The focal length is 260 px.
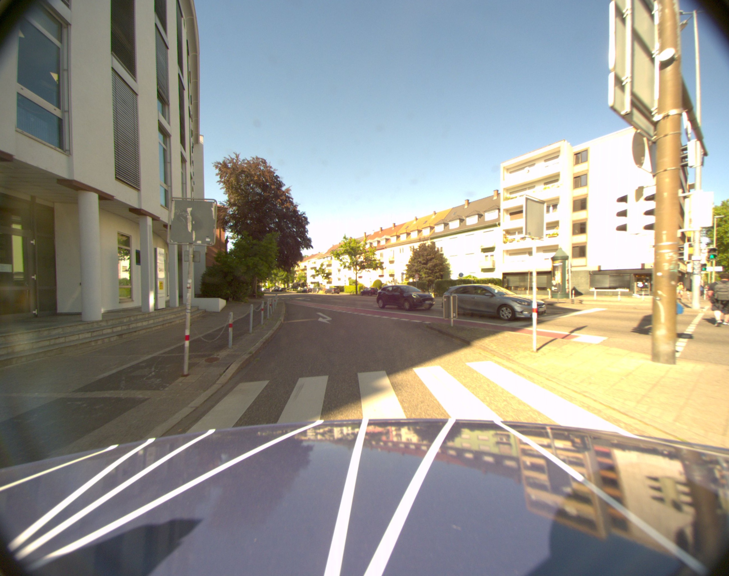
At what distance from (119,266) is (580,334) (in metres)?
16.5

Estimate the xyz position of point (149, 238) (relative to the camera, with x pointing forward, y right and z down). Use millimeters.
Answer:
(9373, -7917, -1897)

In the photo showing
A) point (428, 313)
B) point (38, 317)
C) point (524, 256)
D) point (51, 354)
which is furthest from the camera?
point (524, 256)

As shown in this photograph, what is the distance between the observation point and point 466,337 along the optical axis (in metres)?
7.08

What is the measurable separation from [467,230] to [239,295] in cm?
3392

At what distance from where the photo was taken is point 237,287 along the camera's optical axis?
23254mm

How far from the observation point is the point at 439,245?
45563 millimetres

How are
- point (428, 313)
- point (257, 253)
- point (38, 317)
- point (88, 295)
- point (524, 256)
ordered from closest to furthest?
point (88, 295) < point (38, 317) < point (428, 313) < point (257, 253) < point (524, 256)

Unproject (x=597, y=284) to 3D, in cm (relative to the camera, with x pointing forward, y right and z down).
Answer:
(2972, 2689, -70)

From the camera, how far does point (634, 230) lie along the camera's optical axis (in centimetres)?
454

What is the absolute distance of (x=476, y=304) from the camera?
430 inches

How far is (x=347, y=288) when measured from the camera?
190 ft

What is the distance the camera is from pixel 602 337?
23.3 feet

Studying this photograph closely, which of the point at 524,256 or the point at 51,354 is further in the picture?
the point at 524,256

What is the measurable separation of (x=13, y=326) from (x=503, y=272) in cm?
4053

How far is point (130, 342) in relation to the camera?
23.6ft

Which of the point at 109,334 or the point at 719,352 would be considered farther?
the point at 109,334

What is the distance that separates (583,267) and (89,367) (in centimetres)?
4069

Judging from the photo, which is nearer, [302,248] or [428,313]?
[428,313]

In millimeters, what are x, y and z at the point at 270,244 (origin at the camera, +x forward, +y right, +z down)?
(22769, -8474, -4140)

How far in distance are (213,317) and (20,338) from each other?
7610 mm

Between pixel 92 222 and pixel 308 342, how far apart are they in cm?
664

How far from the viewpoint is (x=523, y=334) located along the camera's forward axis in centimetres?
787
